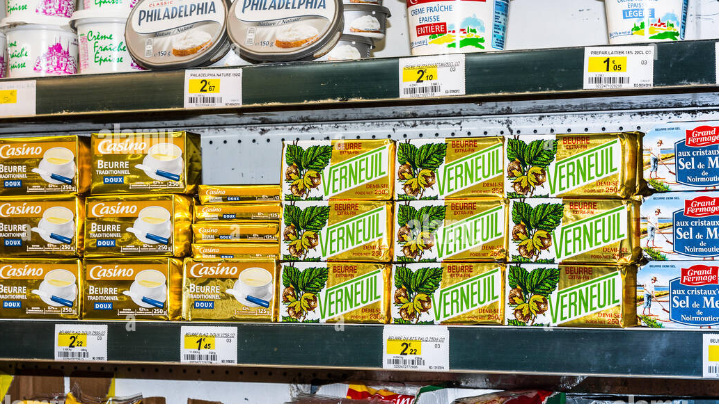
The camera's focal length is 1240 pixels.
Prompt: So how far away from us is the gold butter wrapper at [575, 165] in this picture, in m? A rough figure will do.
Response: That's 1.15 metres.

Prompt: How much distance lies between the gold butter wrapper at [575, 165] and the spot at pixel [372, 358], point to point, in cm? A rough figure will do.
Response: Straight line: 26 centimetres.

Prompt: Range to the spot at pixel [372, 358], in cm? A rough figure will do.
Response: It's 114 centimetres away.

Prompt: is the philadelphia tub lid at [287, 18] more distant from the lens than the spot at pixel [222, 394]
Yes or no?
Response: no

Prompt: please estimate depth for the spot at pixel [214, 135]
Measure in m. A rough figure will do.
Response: Roughly 1.48 metres from the viewpoint.

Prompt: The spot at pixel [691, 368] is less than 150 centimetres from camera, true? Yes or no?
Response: yes

